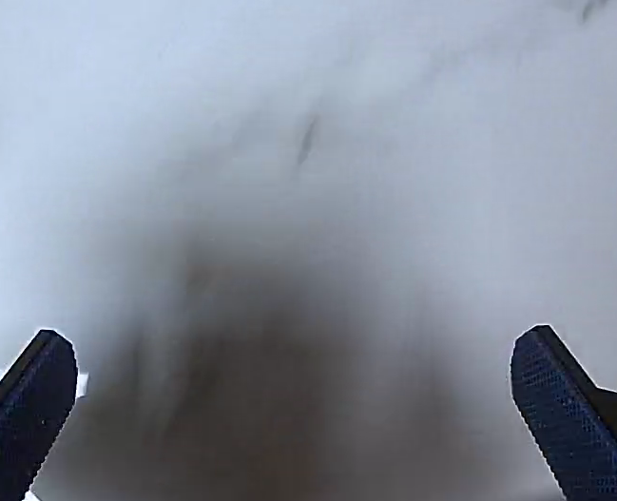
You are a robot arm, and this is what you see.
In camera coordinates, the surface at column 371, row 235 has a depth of 18.0 cm.
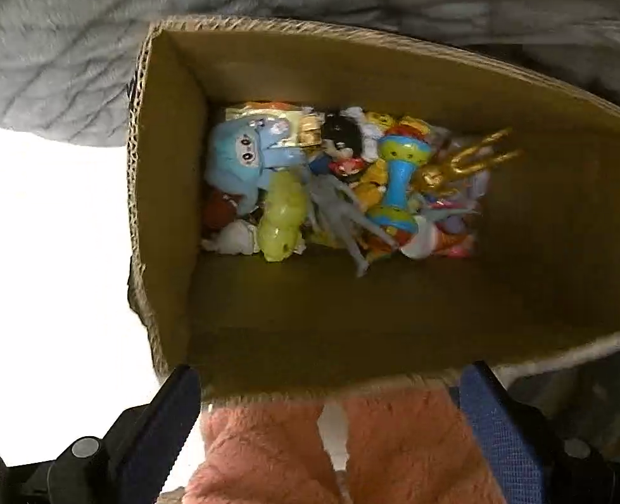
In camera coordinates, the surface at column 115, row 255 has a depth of 53.8 cm.
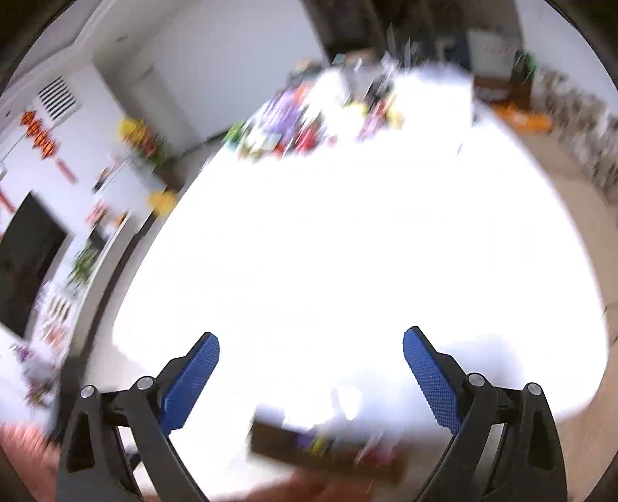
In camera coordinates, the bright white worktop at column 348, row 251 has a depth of 27.2 cm.
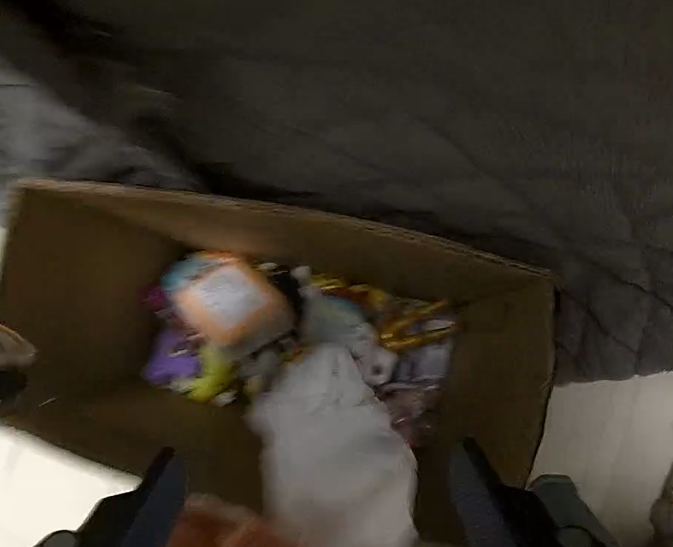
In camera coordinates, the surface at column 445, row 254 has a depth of 27.2 cm.
